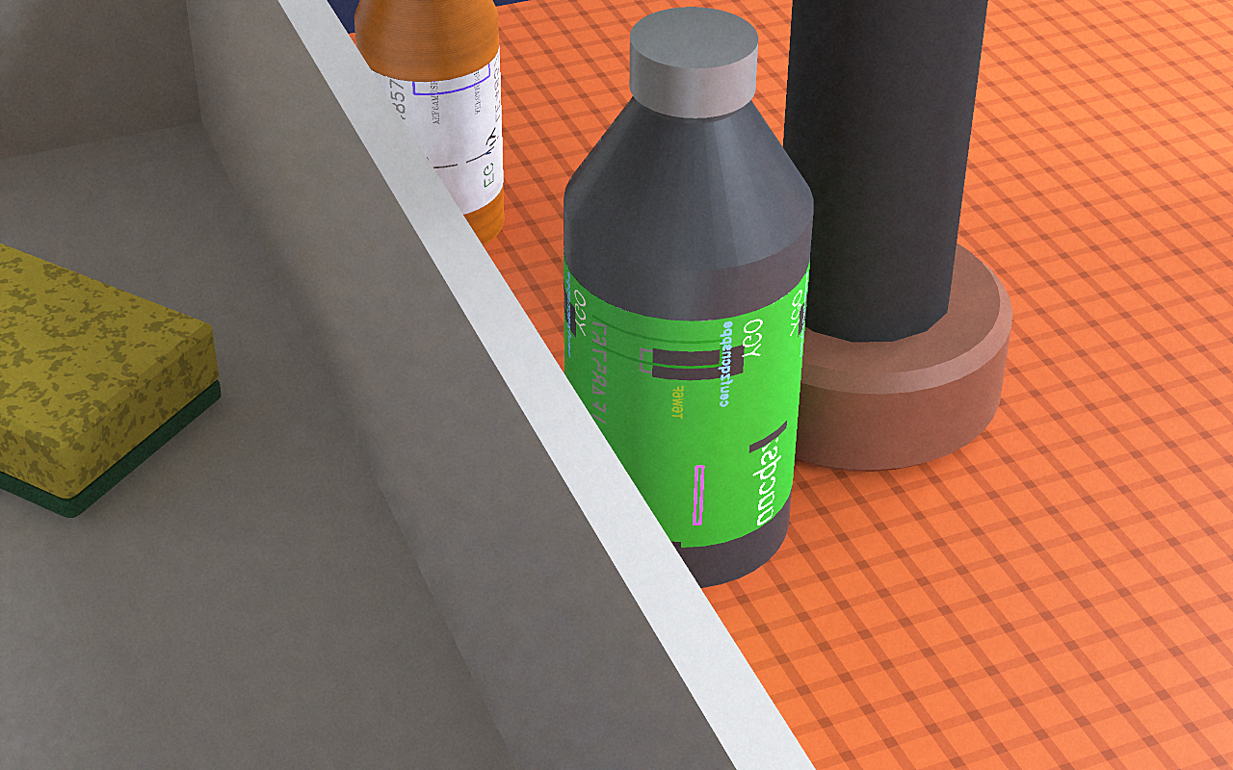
Could you tell me how far apart the bottle located at (693, 292) and the spot at (608, 265) really are, in cm? Digits only. Answer: 2.1
The spot at (74, 315) is how far from the spot at (347, 419), in cm? Digits only. Answer: 8.3
the camera and the bottle located at (693, 292) less than 100 cm apart? Answer: yes
Distance from the spot at (725, 397) to the spot at (295, 277), in cm? Digits only. Answer: 17.3
closer one? the spot at (714, 438) / the spot at (295, 277) Answer: spot at (714, 438)
Is the spot at (608, 265) in excess of 95 cm from the lens? Answer: no
Judging by depth only, is the spot at (347, 419) nearer to the viewer than the spot at (685, 189)? Answer: no
How far does the spot at (685, 189) sit from the spot at (714, 438), in cm? Digits only. Answer: 6.9
